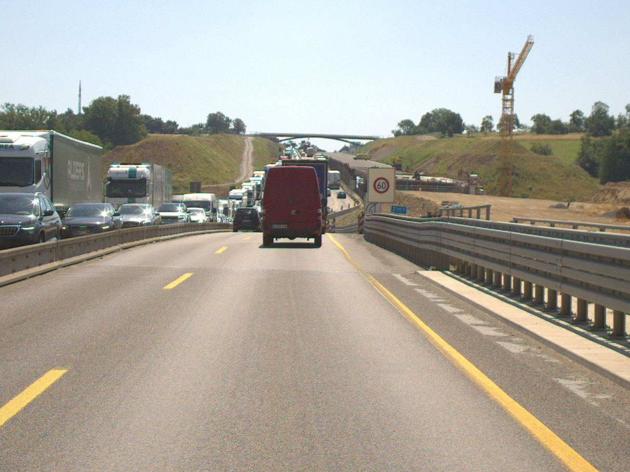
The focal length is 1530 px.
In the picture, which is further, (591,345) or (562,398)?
(591,345)

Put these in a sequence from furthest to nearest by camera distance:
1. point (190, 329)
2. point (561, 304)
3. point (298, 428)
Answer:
point (561, 304)
point (190, 329)
point (298, 428)

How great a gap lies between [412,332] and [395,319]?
6.52 feet

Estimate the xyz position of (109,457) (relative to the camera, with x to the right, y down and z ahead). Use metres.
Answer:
(-1.21, 1.30, 9.06)

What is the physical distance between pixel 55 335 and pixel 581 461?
913cm

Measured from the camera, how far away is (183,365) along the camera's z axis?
14075 millimetres

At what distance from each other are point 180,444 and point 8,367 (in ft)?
15.7

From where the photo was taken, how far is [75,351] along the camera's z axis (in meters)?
15.3

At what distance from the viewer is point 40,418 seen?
34.9 ft

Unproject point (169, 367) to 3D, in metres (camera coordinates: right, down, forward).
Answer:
(-1.33, 1.19, 14.00)

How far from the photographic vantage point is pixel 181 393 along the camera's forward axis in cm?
1210

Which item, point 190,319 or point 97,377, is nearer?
point 97,377

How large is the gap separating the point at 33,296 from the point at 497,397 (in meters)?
12.7

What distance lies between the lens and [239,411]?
1111cm

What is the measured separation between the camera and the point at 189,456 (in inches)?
361

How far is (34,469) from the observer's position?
28.3ft

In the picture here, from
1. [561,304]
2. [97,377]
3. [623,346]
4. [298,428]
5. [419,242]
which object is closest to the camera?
[298,428]

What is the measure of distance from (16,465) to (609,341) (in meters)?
8.91

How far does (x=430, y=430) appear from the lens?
10.3 m

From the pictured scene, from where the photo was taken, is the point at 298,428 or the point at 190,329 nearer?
the point at 298,428

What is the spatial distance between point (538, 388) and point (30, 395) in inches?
163

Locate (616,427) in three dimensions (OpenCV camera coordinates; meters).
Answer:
(2.06, 1.30, 10.53)

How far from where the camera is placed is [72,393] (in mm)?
12001
